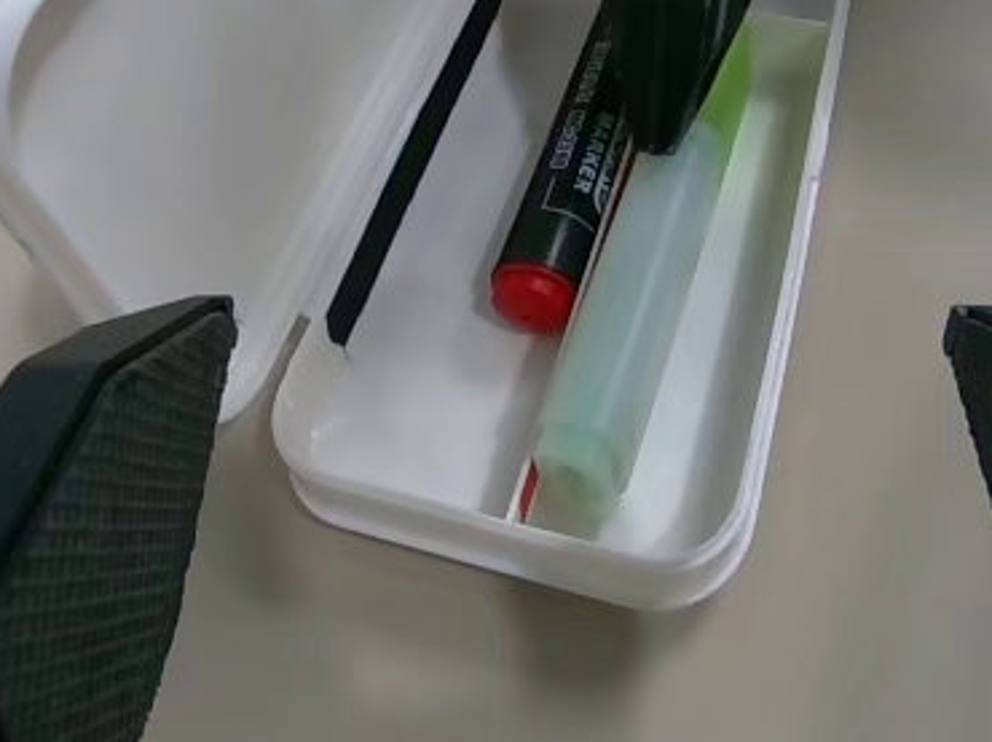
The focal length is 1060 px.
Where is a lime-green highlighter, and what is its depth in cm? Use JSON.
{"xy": [650, 320], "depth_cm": 18.9}
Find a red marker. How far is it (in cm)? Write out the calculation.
Location: (564, 183)
Endpoints: (539, 161), (618, 193)
Size in the image = √((618 - 539)² + (193 - 161)²) = 85 px
Real size ≈ 1.7 cm
Distance from the camera = focal length × real size / size in the image = 1060 × 1.7 / 85 = 21.2 cm
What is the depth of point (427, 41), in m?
0.242
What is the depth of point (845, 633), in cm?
16.6
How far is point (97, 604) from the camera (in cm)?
7.1
